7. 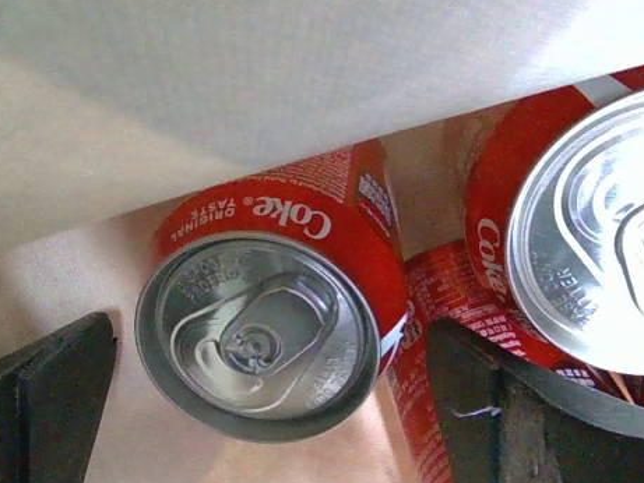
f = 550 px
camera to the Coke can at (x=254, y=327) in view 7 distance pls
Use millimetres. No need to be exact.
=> 112 mm
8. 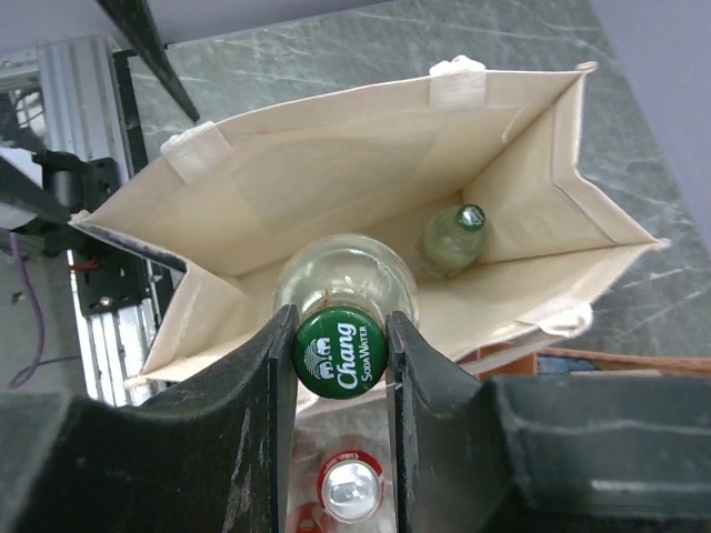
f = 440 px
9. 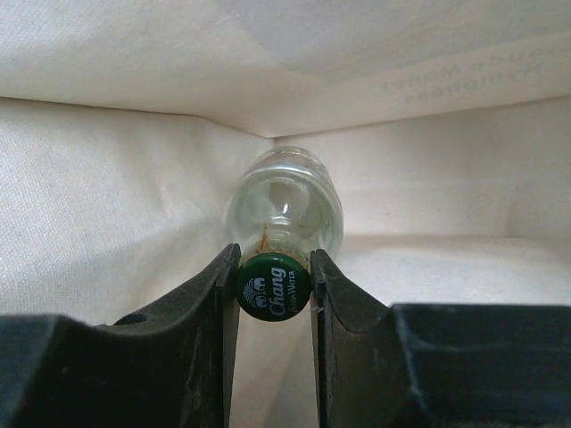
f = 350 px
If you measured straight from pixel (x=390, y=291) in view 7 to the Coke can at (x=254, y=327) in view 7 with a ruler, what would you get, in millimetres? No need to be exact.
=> 29 mm
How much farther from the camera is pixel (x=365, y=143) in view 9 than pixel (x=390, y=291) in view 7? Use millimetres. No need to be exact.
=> 175 mm
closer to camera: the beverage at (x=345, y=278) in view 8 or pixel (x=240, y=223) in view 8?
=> the beverage at (x=345, y=278) in view 8
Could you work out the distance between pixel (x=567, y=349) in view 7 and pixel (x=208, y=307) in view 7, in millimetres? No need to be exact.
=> 72 mm
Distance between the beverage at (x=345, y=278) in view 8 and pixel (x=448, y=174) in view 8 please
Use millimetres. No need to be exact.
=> 342 mm
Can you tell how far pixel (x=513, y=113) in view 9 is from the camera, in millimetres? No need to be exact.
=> 250 mm
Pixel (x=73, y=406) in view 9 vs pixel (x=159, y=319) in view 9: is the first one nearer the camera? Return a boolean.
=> true
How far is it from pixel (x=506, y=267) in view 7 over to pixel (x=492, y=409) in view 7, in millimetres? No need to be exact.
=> 28 mm
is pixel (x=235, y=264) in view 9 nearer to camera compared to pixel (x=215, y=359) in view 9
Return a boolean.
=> false
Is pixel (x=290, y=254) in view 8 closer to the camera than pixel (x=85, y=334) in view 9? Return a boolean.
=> false
